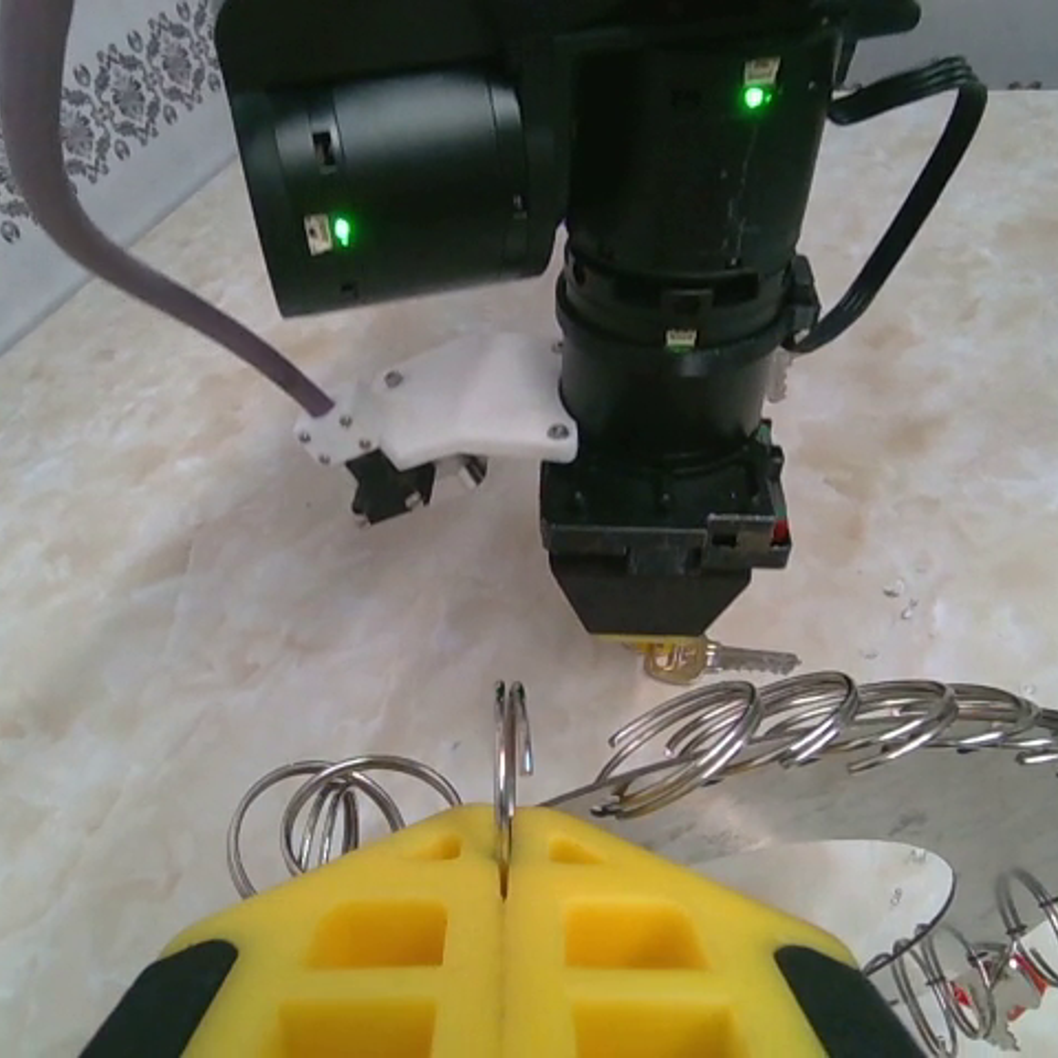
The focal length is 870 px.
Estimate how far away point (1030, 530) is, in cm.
32.8
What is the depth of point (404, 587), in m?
0.370
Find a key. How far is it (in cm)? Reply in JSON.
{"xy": [677, 662], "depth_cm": 31.5}
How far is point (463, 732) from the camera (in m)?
0.318
